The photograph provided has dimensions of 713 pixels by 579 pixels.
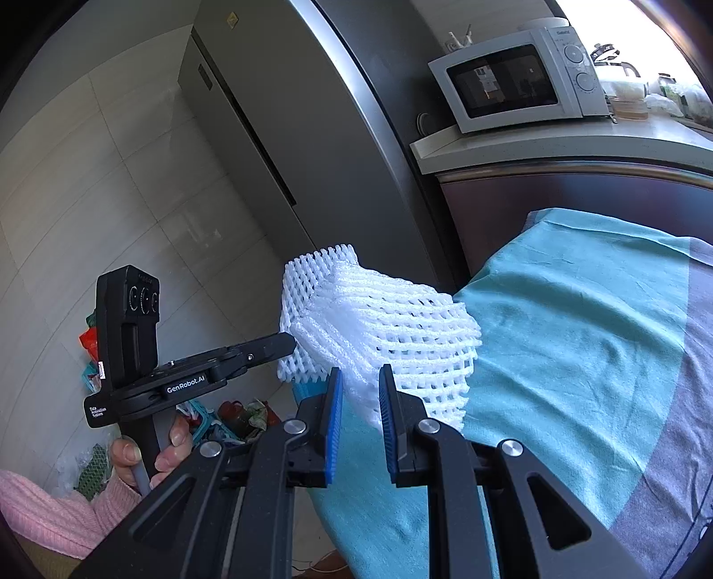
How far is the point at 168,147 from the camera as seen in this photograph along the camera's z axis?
0.907 metres

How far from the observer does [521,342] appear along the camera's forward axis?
0.622 feet

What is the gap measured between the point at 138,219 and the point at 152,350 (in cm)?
118.6

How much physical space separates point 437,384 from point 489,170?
53.6 centimetres

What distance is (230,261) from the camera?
1.237 m

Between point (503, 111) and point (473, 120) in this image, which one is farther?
point (473, 120)

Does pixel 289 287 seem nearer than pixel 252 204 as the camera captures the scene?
Yes

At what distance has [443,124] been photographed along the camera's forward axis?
65.4cm

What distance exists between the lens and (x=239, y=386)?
137.3cm

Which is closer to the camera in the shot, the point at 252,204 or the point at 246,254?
the point at 252,204

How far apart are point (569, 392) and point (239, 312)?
1.393m

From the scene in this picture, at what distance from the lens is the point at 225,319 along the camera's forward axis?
1.267 m

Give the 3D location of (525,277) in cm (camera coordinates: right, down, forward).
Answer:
(16.2, -3.0, 23.1)

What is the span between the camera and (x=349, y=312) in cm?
14.4

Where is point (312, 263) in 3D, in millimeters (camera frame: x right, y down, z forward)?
(-42, -41, 245)

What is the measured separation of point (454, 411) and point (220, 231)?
4.391 ft

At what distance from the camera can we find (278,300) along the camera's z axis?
1435mm
